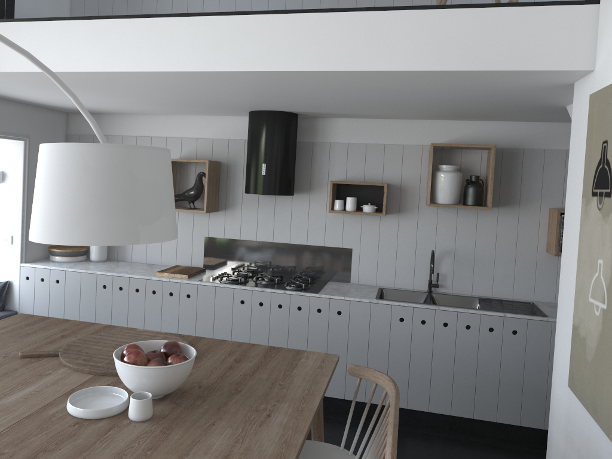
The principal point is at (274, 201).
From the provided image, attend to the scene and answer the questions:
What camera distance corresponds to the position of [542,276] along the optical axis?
413 centimetres

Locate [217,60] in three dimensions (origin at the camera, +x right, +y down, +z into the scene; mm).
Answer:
(-305, -734, 2746)

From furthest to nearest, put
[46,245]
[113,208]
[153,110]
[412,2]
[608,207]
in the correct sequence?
[46,245]
[153,110]
[412,2]
[608,207]
[113,208]

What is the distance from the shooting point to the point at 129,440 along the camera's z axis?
1.69 metres

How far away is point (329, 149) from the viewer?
452cm

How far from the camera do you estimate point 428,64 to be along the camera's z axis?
2.48 m

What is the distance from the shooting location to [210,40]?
2753 millimetres

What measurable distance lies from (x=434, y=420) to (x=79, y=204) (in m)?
3.30

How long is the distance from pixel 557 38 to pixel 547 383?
7.96 ft

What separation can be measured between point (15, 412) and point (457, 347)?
2934mm

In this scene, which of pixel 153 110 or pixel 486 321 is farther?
pixel 153 110

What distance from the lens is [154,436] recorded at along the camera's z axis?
172 cm

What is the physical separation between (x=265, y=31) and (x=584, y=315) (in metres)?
1.92

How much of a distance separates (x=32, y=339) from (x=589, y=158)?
267cm

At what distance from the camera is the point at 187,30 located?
2.78m

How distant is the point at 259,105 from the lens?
13.0 ft

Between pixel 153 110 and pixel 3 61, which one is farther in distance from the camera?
pixel 153 110

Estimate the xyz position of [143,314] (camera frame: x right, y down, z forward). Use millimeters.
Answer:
(-1088, 935, 4373)

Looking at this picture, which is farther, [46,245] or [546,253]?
[46,245]

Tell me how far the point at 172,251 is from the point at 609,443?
3.73 meters

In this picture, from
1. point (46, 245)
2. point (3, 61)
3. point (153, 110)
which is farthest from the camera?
point (46, 245)

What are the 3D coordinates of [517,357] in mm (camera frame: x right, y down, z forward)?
(1680, 1081, 3663)

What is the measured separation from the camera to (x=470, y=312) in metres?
3.73
